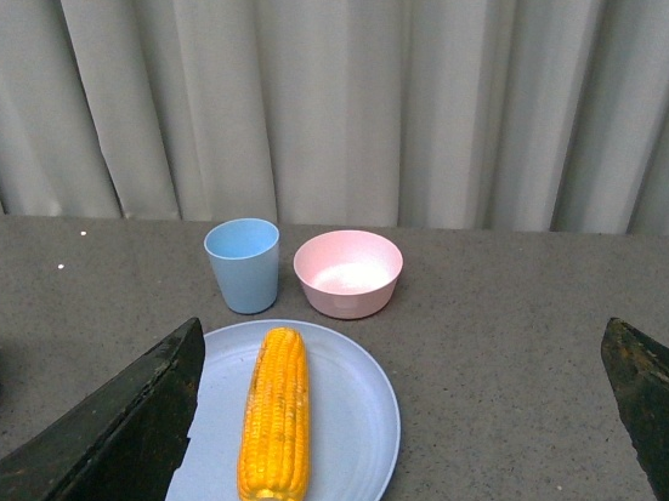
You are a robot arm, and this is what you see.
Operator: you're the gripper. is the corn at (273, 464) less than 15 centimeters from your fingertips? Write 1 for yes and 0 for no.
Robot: 0
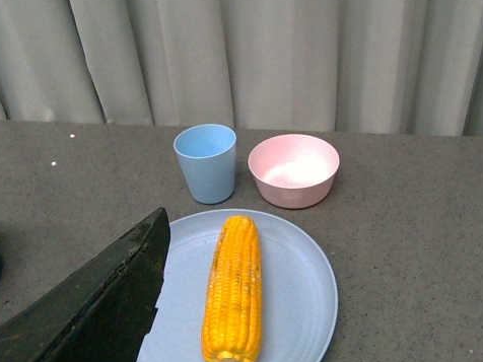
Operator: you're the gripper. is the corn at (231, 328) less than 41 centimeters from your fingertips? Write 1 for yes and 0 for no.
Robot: 1
